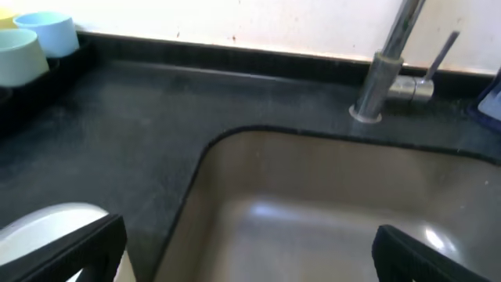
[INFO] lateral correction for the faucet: right
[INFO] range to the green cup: 34.1 centimetres
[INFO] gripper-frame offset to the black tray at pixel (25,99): left 30.8 centimetres, down 3.4 centimetres, forward 25.7 centimetres
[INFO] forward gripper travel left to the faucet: 27.9 centimetres
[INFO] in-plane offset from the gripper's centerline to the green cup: left 30.7 centimetres, up 0.6 centimetres
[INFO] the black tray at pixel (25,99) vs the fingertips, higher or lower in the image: higher
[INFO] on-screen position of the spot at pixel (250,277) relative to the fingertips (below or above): below
